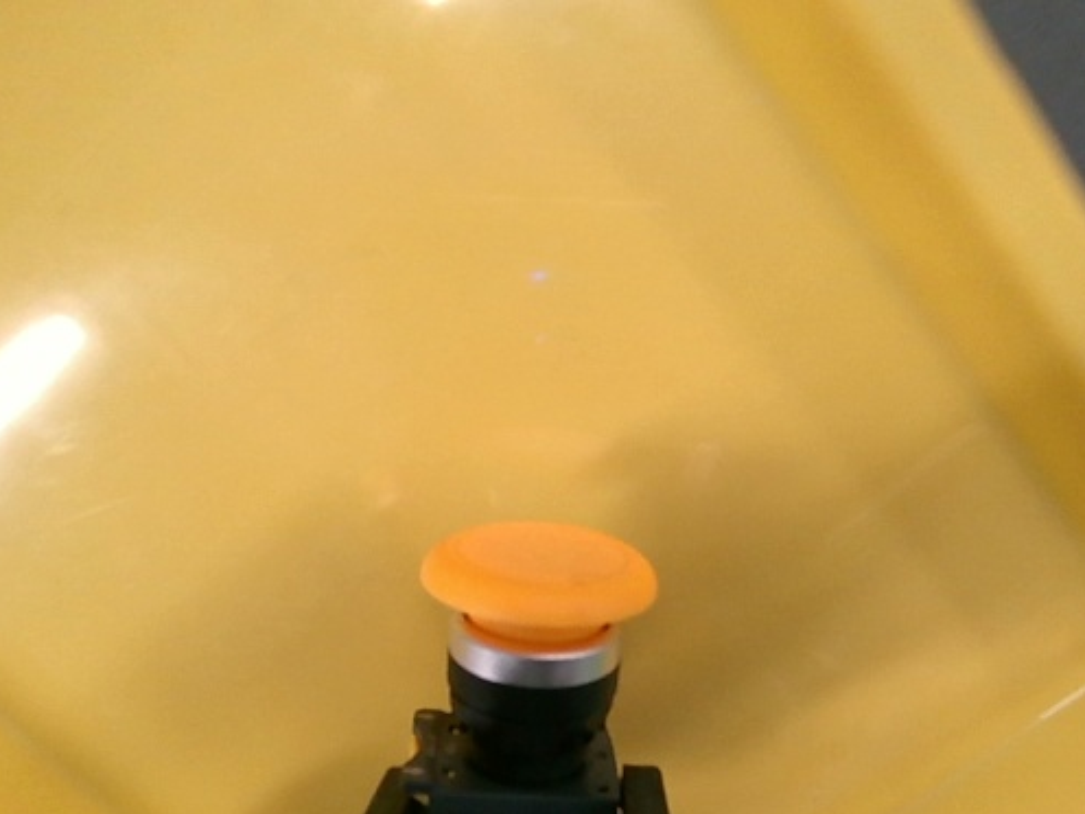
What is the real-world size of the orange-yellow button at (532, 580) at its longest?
3.9 centimetres

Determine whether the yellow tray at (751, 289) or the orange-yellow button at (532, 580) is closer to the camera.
The orange-yellow button

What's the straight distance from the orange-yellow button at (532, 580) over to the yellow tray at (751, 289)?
7.9 centimetres

